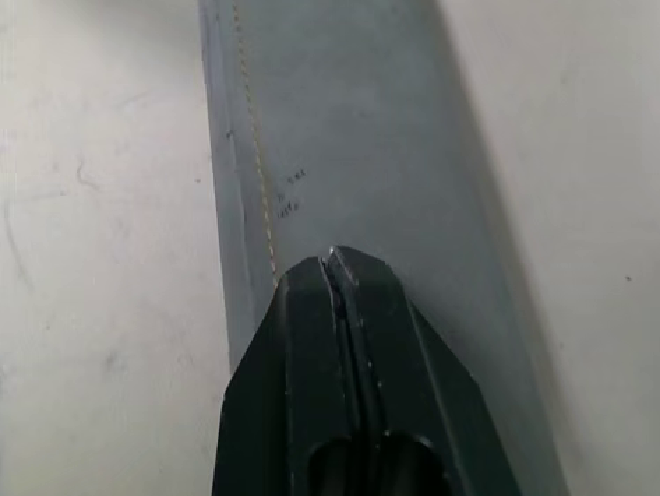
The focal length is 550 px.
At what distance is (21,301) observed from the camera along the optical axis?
13.9 centimetres

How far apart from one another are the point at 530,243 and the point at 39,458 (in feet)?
0.431

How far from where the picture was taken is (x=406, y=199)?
11.1cm

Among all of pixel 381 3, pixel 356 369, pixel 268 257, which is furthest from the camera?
pixel 381 3

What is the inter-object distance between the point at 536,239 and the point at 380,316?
0.285 ft

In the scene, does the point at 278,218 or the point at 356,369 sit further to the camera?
the point at 278,218

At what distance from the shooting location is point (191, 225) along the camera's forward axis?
14.6 cm

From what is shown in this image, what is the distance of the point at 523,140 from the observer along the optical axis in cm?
15.5

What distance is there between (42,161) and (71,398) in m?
0.071

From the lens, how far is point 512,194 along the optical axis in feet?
0.486

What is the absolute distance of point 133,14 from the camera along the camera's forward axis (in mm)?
175

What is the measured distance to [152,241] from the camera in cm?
14.6

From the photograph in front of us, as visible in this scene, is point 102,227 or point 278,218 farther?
point 102,227

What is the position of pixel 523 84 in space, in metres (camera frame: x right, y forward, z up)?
(0.055, 0.162, 0.047)

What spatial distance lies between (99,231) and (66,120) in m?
0.040

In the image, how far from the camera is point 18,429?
12.6 cm

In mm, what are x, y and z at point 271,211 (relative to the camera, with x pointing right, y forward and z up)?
(-12, 108, 7)

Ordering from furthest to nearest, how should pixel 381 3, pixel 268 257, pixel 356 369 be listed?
pixel 381 3 > pixel 268 257 > pixel 356 369

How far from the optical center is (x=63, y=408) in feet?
0.427

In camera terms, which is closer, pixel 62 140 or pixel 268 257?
pixel 268 257

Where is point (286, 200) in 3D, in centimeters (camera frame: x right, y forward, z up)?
(-0.9, 10.8, 0.9)

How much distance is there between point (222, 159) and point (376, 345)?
7.2cm

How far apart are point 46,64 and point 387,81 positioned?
11.6 cm
